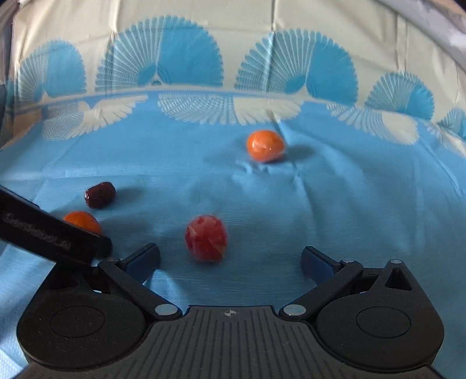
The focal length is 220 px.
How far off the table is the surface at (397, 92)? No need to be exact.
Approx. 2 inches
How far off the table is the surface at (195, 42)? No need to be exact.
Approx. 4 inches
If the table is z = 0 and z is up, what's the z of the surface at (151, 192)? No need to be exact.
Approx. 0 inches
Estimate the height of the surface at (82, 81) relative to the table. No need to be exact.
Approx. 3 inches
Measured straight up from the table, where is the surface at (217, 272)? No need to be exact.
Approx. 0 inches
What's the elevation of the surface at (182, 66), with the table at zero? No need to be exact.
Approx. 2 inches
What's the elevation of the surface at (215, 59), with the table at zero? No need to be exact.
Approx. 3 inches
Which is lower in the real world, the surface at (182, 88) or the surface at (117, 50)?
The surface at (182, 88)
